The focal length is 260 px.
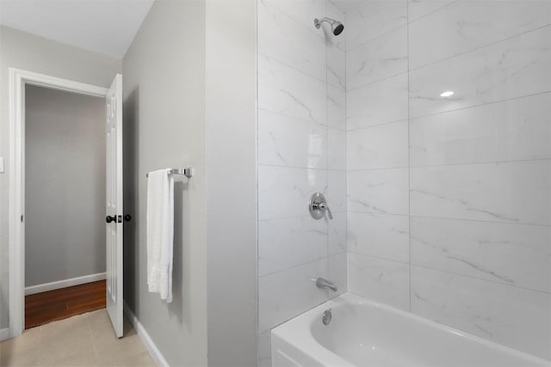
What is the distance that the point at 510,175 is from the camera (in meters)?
1.22

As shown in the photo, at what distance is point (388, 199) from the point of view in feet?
5.45

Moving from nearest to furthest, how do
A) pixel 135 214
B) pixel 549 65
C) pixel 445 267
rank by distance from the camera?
pixel 549 65
pixel 445 267
pixel 135 214

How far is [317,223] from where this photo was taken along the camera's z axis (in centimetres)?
166

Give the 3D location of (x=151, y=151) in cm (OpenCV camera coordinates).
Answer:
(-88, -23, 184)

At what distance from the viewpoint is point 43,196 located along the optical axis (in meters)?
2.97

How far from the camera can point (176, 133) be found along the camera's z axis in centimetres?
148

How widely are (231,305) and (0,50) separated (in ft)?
8.79

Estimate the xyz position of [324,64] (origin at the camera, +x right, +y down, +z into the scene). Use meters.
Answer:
(0.33, -0.80, 1.72)

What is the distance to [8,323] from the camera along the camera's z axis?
2033mm

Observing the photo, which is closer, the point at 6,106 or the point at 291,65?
the point at 291,65

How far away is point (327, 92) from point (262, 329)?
4.94 feet

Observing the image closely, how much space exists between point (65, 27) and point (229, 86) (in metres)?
1.88

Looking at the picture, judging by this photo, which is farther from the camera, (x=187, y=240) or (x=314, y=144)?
(x=314, y=144)

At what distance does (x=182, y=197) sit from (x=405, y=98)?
1.45 meters

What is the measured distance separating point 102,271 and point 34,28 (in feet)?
8.99

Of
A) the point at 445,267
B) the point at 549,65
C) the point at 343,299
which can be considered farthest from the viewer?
the point at 343,299

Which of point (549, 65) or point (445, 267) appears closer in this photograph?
point (549, 65)

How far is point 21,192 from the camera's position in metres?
2.08

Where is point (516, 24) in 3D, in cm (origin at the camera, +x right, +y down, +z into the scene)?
(113, -74, 120)

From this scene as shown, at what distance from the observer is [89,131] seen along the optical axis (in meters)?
3.26

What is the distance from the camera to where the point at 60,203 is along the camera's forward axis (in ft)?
10.1

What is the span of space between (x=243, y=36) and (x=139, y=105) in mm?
1228
